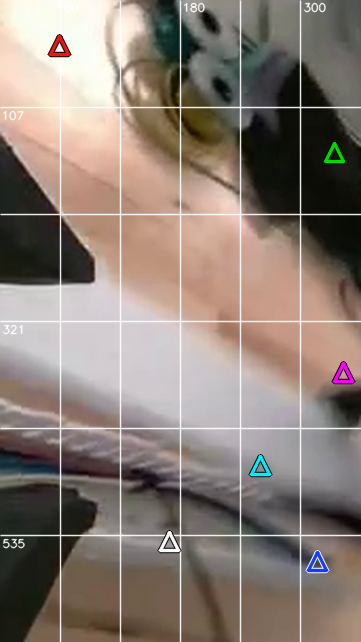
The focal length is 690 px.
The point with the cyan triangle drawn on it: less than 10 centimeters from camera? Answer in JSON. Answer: {"answer": false}
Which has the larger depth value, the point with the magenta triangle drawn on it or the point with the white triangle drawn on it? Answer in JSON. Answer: {"answer": "point with the magenta triangle drawn on it"}
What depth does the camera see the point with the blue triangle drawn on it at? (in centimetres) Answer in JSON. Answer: {"answer_cm": 46.7}
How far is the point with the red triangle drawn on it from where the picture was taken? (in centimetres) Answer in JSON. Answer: {"answer_cm": 47.6}
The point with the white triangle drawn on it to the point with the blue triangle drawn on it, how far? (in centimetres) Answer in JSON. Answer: {"answer_cm": 13.5}
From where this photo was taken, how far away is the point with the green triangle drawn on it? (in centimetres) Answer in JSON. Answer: {"answer_cm": 62.0}
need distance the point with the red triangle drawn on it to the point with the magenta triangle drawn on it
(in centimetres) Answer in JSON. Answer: {"answer_cm": 34.0}
